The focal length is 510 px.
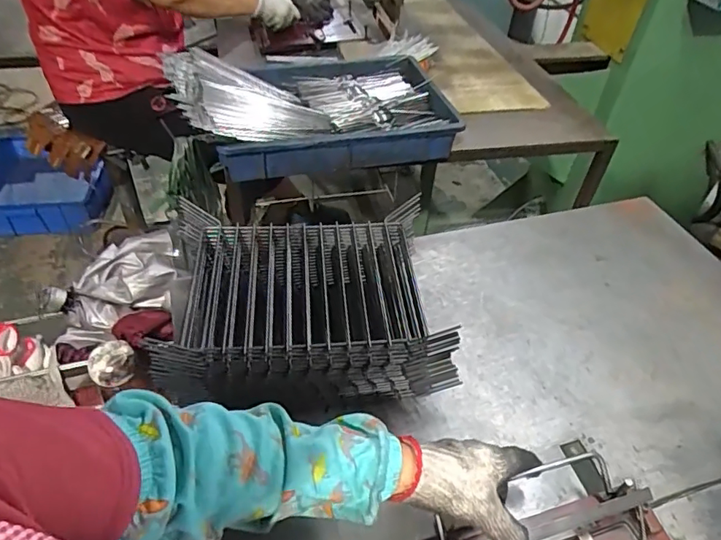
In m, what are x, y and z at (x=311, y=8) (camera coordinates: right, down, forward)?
(-0.140, -0.742, 1.453)

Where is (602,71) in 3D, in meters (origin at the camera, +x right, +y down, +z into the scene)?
(0.754, -0.618, 1.597)

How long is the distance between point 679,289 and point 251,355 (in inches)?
24.29

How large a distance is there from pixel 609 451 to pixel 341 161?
621 mm

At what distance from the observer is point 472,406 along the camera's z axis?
1.922ft

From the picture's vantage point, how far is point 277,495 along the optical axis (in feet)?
1.28

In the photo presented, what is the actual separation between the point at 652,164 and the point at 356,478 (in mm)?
1863

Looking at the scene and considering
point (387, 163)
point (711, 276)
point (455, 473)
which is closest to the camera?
point (455, 473)

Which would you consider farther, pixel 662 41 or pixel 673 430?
pixel 662 41

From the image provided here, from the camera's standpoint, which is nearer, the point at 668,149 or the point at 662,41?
the point at 662,41

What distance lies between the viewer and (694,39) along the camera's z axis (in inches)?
57.10

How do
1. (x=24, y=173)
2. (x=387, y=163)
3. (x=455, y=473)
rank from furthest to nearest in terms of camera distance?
(x=24, y=173)
(x=387, y=163)
(x=455, y=473)

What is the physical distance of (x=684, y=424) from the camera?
0.58m

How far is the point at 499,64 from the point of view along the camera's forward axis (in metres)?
1.34

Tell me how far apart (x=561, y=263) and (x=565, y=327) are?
0.12m

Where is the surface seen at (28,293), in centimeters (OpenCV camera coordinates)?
(-119.4, 8.5, 184.0)

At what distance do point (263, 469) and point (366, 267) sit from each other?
1.144 ft

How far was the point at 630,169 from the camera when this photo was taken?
73.75 inches

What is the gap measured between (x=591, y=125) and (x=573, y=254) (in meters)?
0.43

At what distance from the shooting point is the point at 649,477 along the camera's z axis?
538 millimetres

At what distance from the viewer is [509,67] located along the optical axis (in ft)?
4.32

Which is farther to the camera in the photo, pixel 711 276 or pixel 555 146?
pixel 555 146

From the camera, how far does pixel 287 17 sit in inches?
53.81
